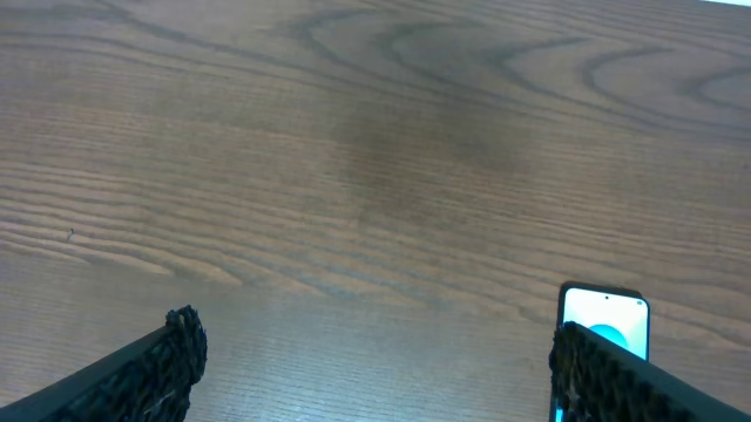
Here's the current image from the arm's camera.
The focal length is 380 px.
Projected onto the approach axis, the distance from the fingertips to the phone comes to 183 mm.
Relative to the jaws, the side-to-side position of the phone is 197 mm to the right.
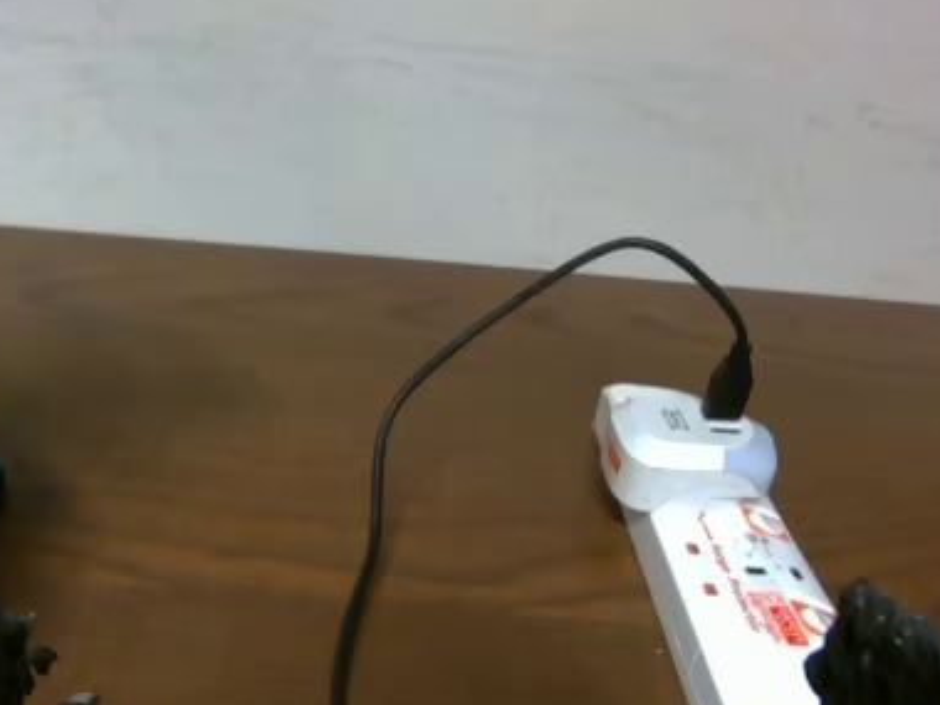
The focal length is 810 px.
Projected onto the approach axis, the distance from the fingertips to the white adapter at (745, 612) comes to 162 mm.
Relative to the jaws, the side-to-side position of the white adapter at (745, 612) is 124 mm to the right.
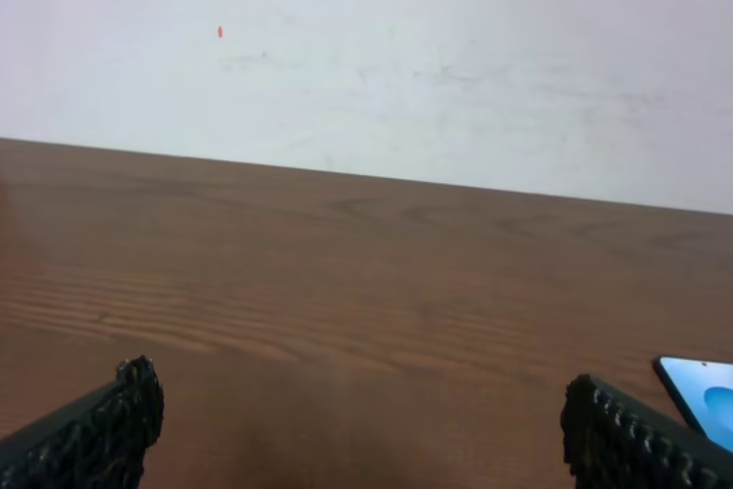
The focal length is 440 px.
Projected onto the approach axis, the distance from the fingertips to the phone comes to 158 mm.
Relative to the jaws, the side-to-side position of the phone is 260 mm to the right.
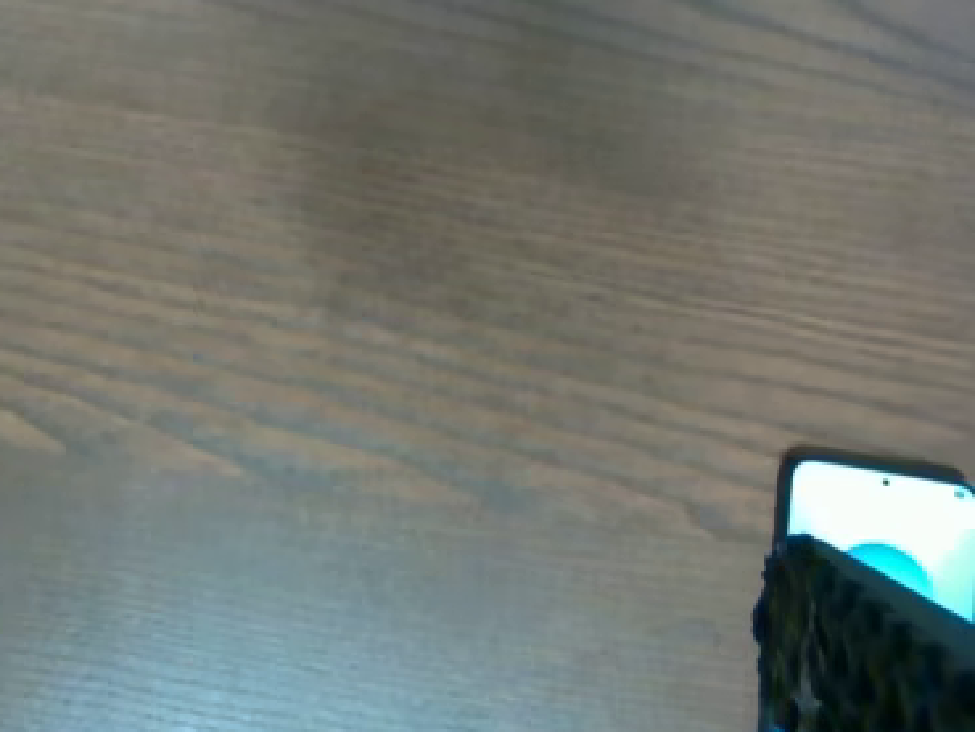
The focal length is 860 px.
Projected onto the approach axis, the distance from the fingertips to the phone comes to 183 mm.
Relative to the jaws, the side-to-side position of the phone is 200 mm to the right.
